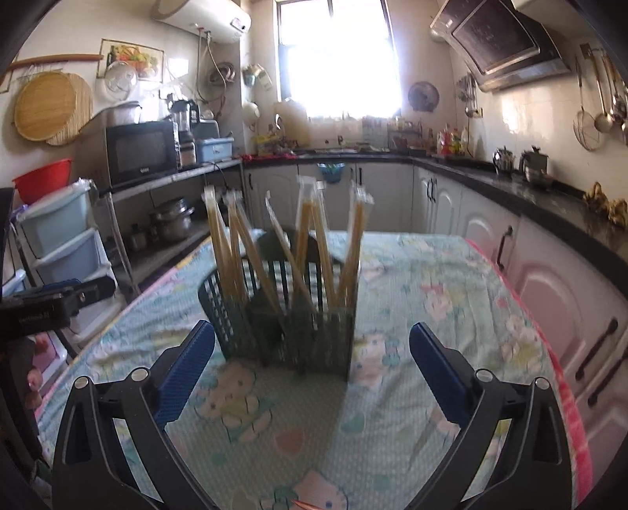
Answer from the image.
The camera sees the microwave at <141, 153> at a depth of 772 millimetres.
Relative to the camera, the cartoon-print tablecloth at <432, 298> sits at a depth of 379 millimetres.
From the lens, point <174, 252> is about 1047 millimetres away.
From the viewpoint of this photo, the dark green slotted utensil basket at <310, 337> is 242 millimetres away.
In this image, the depth of point <509, 161> is roughly 790 millimetres.
Seen from the camera, of point <329, 56> and point <428, 163> the further one is point <329, 56>.
